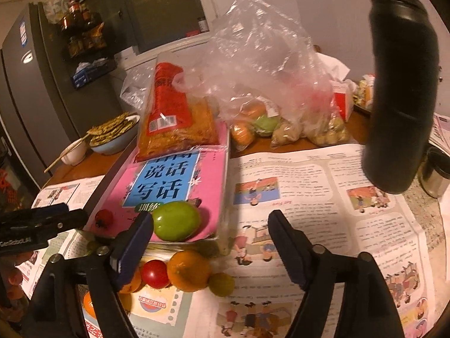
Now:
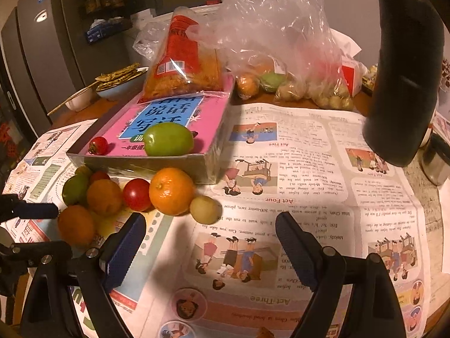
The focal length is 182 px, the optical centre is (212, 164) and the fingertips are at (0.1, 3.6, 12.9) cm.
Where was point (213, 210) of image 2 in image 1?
[229, 285]
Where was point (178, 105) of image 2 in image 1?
[176, 164]
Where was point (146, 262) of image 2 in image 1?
[176, 332]
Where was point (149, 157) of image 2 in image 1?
[162, 242]
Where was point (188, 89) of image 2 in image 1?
[183, 146]
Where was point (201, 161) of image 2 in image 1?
[213, 243]
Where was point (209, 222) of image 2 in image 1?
[227, 293]
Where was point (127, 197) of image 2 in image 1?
[147, 277]
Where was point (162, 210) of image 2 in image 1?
[182, 289]
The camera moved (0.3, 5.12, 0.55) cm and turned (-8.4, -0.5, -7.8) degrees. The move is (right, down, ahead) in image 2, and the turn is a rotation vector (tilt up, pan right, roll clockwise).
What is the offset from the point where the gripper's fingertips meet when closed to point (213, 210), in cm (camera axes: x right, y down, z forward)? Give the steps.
Same point in image 1: (229, 285)
Lens distortion: too large to triangulate
Estimated depth: about 14.4 cm
Right of the camera = (x - centre x) * depth / focal length = (213 - 212) * 14.4 / 182 = 0.1 cm
Down from the camera = (y - centre y) * depth / focal length = (210 - 164) * 14.4 / 182 = 3.6 cm
From the fingertips = (right, down, depth) - fingertips = (0.1, 3.6, 14.4) - (0.1, 3.6, 12.9) = (0.0, 0.0, 1.5) cm
Between the fingers? maybe
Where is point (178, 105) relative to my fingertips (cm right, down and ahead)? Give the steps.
Same point in image 1: (176, 164)
Lens distortion: too large to triangulate
Estimated depth: about 31.1 cm
Right of the camera: about -6.0 cm
Down from the camera: about -10.5 cm
From the fingertips = (right, down, depth) - fingertips = (-6.0, -10.5, 31.1) - (0.1, 3.6, 12.9) = (-6.1, -14.1, 18.2) cm
Between the fingers? no
